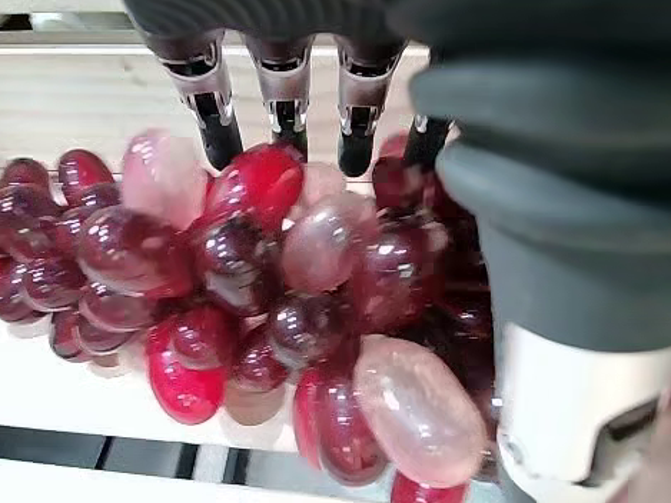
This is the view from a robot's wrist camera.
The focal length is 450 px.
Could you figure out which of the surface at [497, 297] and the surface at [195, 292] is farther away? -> surface at [195, 292]
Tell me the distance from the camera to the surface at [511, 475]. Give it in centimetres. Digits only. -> 7.9
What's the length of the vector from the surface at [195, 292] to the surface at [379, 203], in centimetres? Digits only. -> 5.8
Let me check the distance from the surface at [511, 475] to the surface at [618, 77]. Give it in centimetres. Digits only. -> 6.7
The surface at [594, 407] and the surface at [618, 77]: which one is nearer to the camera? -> surface at [618, 77]
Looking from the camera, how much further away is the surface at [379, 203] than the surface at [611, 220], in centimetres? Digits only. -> 7.0
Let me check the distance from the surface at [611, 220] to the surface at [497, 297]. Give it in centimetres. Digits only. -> 2.1
